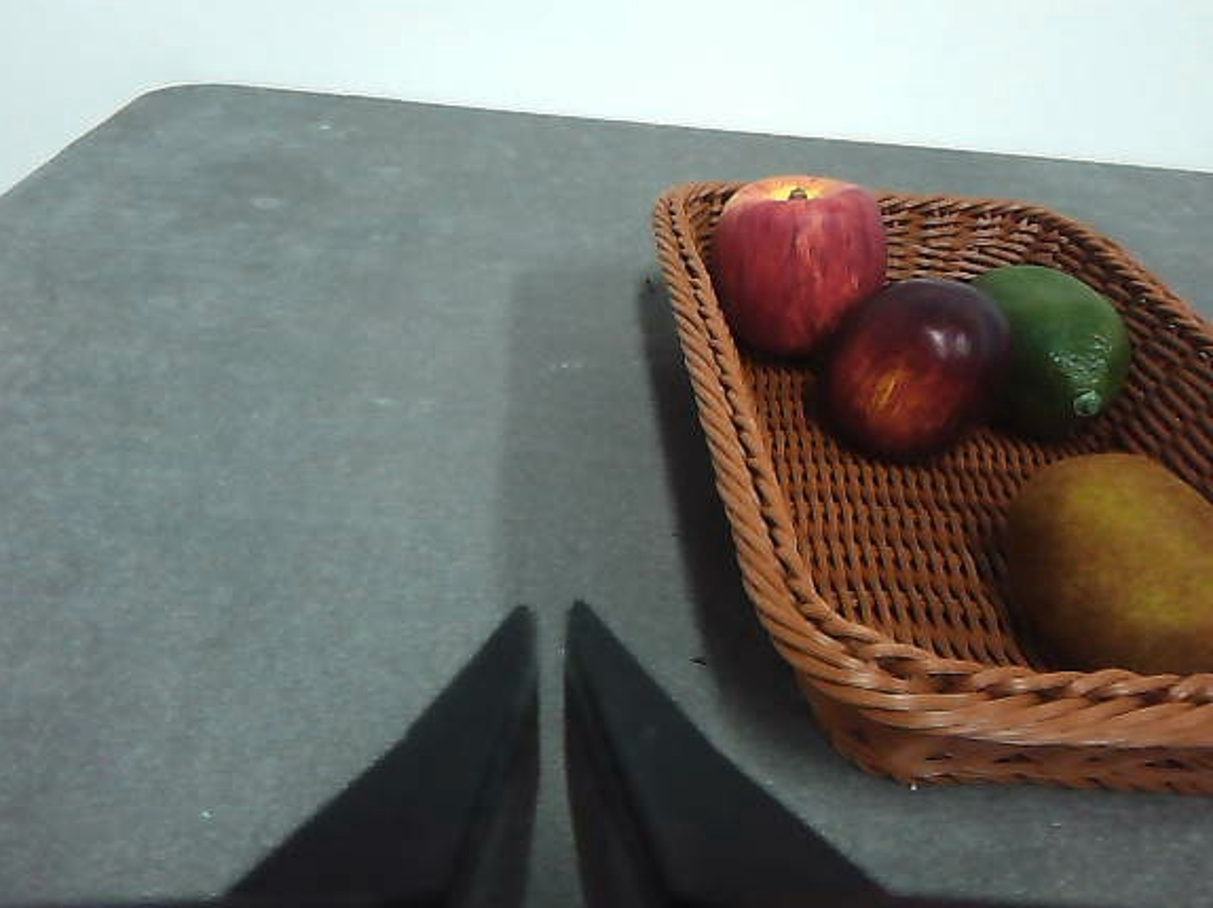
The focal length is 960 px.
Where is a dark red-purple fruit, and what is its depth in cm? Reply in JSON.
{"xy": [911, 362], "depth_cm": 32.0}
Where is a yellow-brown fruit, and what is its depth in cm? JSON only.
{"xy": [1110, 560], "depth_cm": 24.9}
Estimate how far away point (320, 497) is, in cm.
31.7
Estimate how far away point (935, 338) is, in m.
0.319
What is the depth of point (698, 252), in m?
0.404
